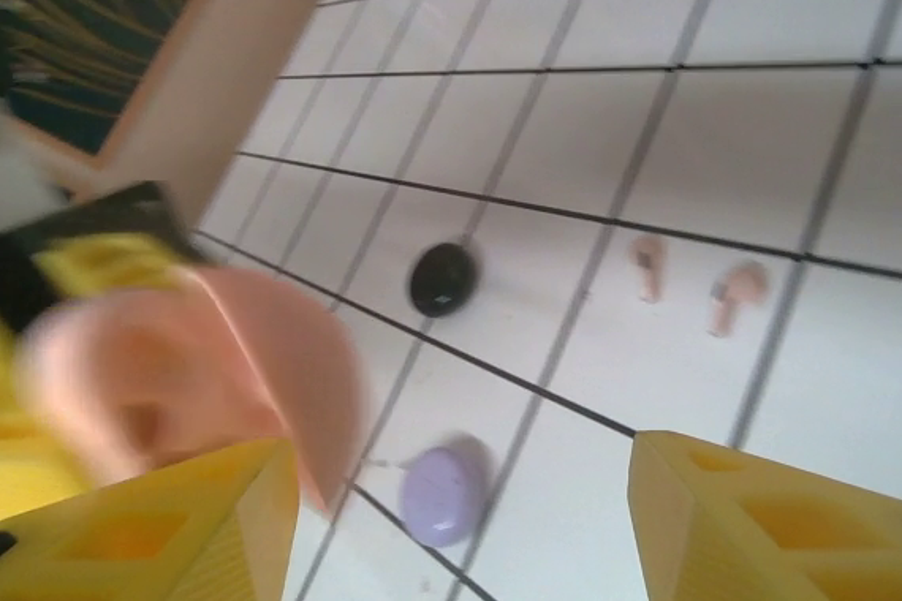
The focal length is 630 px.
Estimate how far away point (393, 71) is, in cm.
56.6
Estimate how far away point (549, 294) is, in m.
0.351
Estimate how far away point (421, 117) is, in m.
0.506
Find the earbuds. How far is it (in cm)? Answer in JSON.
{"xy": [649, 266], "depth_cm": 31.6}
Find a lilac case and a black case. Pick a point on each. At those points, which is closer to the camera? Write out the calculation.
Lilac case: at (442, 495), depth ≈ 32.4 cm
Black case: at (443, 277), depth ≈ 38.7 cm
Depths: 32.4 < 38.7
Closer: lilac case
